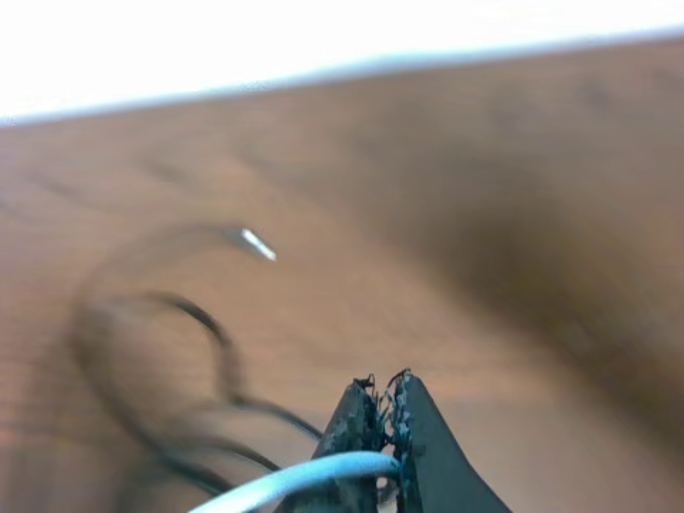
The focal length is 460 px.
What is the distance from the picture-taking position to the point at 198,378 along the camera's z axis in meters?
0.390

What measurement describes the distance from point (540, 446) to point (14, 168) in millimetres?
579

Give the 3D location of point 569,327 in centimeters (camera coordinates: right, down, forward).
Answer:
(18.2, 5.6, 35.6)

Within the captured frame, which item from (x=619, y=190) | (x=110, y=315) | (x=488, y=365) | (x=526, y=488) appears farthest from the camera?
(x=110, y=315)

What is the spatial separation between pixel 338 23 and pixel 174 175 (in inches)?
8.65

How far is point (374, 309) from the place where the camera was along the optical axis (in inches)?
15.32

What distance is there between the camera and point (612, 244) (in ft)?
1.237

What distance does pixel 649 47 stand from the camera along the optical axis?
453 millimetres

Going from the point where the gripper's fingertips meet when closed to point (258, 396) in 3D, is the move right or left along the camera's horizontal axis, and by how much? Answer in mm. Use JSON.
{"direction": "left", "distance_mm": 73}

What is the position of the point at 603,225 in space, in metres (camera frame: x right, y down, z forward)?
(0.228, -0.027, 0.385)

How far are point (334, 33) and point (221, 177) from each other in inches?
6.97

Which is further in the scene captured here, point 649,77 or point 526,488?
point 649,77

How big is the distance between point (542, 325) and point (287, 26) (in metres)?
0.349

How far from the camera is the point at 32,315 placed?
440mm

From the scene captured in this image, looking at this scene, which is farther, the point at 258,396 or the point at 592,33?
the point at 592,33

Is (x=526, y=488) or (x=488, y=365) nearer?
(x=526, y=488)

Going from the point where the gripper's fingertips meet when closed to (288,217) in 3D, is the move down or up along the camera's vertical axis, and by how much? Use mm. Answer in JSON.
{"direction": "up", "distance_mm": 71}

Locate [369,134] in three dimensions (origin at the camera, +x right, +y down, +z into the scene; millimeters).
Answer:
(29, -122, 463)

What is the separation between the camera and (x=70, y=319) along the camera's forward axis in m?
0.432

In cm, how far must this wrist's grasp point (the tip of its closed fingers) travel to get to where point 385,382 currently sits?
27.7

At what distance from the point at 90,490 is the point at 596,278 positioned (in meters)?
0.435

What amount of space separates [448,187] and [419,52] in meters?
0.151

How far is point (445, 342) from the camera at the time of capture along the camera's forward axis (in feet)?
1.207

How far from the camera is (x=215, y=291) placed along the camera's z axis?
42.0cm

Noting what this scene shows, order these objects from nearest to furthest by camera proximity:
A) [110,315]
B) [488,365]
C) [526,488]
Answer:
[526,488]
[488,365]
[110,315]

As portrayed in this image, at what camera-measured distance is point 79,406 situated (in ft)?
1.304

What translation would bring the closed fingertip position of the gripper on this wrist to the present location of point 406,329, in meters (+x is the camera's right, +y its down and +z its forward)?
(0.047, 0.026, 0.283)
